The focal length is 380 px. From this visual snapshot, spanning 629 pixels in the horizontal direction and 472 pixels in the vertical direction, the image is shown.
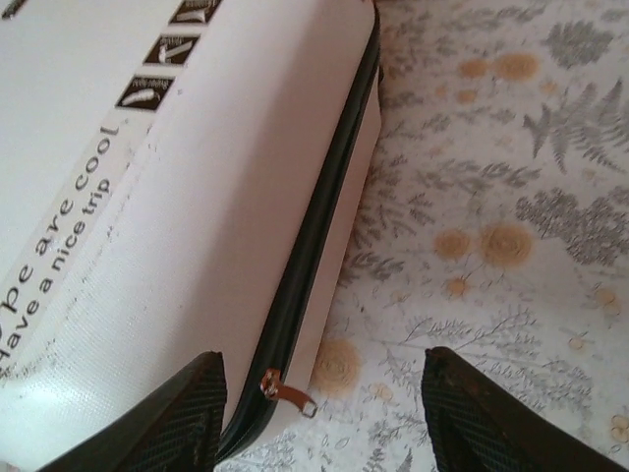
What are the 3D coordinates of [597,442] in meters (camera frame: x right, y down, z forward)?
(0.182, 0.131, 0.245)

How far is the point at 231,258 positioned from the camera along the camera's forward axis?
16.7cm

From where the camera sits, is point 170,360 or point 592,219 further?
point 592,219

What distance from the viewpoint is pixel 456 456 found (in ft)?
0.259

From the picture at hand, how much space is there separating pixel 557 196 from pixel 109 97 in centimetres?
33.1

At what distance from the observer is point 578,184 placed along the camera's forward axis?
315mm

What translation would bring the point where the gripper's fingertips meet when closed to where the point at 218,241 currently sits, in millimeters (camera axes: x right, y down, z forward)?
(-42, -31, 63)

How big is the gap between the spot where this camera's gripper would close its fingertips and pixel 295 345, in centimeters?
14.5

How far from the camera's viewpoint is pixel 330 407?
301 mm

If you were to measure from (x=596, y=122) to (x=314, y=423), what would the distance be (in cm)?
35.1

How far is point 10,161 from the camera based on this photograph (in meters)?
0.188

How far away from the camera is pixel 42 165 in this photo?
0.586ft

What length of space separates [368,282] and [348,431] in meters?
0.119

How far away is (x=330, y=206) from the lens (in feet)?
0.817

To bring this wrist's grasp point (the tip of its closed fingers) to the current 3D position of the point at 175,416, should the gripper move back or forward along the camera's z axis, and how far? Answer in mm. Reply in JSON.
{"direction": "back", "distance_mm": 31}

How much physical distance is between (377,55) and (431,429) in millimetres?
272

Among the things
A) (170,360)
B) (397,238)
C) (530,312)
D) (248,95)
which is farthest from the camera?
(397,238)

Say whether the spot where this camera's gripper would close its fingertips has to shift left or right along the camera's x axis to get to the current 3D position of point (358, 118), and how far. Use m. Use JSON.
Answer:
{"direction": "right", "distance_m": 0.028}

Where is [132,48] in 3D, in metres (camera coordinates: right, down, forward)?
(-0.097, -0.101, 0.201)

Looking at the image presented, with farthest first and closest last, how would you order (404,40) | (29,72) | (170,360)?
(404,40) > (29,72) > (170,360)

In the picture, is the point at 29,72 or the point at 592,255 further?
the point at 592,255

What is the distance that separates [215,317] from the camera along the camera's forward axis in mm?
162

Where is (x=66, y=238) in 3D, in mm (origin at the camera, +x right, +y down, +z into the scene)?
(-102, -1, 155)

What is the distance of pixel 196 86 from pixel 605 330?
308mm

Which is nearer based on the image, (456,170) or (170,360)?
(170,360)

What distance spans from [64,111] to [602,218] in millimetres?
373

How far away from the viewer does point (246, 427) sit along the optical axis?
0.204 m
